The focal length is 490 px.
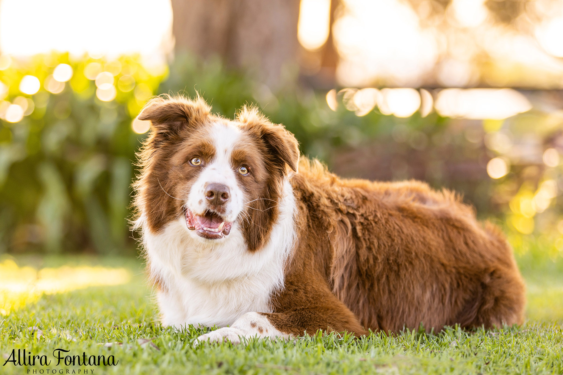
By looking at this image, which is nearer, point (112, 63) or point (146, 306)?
point (146, 306)

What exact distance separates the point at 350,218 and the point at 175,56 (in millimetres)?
6773

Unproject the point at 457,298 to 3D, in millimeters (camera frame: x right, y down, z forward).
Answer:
(1342, 844, 3760)

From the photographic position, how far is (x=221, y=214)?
304cm

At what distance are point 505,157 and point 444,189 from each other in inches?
181

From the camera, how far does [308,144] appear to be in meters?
8.10

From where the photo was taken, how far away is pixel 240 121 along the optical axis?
149 inches

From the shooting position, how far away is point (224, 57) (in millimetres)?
9852

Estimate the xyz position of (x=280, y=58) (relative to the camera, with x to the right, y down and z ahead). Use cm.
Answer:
(-2, -258, 988)

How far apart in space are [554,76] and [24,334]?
18984mm

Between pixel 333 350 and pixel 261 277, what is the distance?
71 cm

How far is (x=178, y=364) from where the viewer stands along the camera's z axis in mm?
2400

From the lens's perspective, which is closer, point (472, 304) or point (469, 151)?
point (472, 304)

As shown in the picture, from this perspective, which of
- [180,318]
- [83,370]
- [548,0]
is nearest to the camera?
[83,370]

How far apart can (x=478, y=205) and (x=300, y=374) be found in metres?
6.80

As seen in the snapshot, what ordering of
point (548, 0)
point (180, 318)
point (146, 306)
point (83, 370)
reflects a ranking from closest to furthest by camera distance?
point (83, 370)
point (180, 318)
point (146, 306)
point (548, 0)

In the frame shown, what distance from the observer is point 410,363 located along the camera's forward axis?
2594 mm

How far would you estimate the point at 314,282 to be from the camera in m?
3.35

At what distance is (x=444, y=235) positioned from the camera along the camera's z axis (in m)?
3.84

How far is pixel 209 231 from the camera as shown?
310cm

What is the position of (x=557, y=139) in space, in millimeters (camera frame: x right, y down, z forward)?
(4884, -858, 8742)

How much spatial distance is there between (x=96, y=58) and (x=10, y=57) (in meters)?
1.49

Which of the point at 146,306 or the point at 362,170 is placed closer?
the point at 146,306
